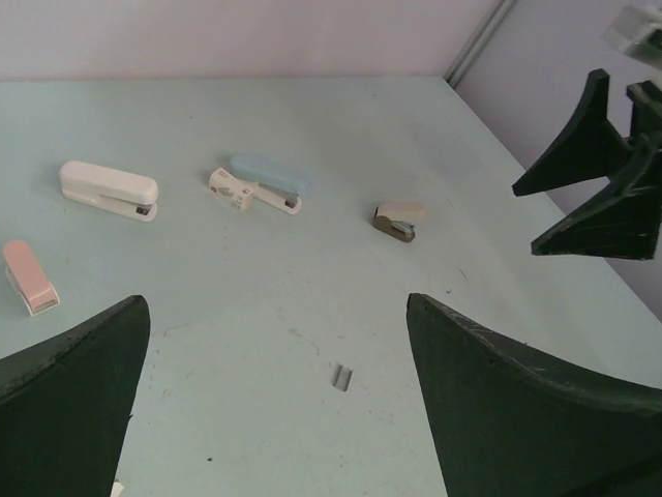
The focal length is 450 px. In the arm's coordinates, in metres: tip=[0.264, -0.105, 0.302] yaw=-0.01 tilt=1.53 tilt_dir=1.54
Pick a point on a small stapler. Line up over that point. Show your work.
Small stapler: at (277, 181)
Spot straight below the gripper: (180, 473)
Gap right in the image ≈ 0.073 m
Gap up in the image ≈ 0.324 m
Image right, in the arm's axes = (cos(yaw), sin(yaw)) = (cos(-0.01), sin(-0.01)) = (1.000, -0.010)
Image up, in the arm's axes = (-sin(yaw), cos(yaw)) = (0.010, 1.000)
Move = gap right × image right + gap up × image up = 0.073 × (1.000, -0.010) + 0.324 × (0.010, 1.000) = (0.076, 0.323) m
Goal = tip + move = (0.264, -0.105) + (0.076, 0.323) = (0.340, 0.218) m
Distance to move = √(0.076² + 0.323²) = 0.332 m
Lined up before moving (within 0.02 m)? 0.332 ≥ 0.02, so no
